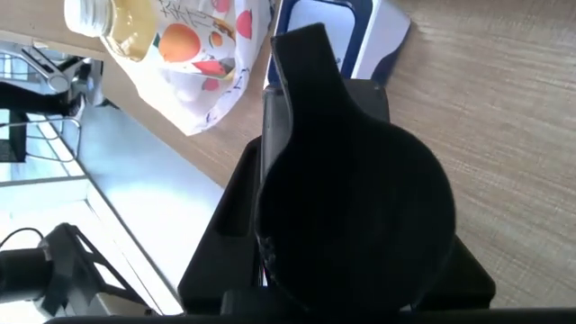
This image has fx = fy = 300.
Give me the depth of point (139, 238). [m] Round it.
~2.15 meters

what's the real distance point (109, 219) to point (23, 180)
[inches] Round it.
~31 inches

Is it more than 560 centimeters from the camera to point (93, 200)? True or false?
false

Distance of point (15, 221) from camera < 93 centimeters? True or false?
false

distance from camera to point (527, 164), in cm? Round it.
~21 centimeters

